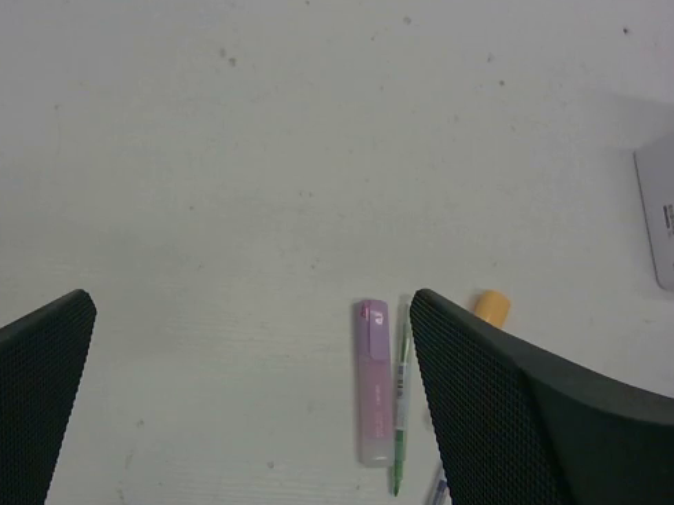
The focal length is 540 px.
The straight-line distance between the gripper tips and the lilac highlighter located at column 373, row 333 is 10 inches.
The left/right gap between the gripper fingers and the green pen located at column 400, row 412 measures 4 inches right.
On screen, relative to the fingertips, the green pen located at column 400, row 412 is lower.
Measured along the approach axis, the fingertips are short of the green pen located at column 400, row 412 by 3 inches.
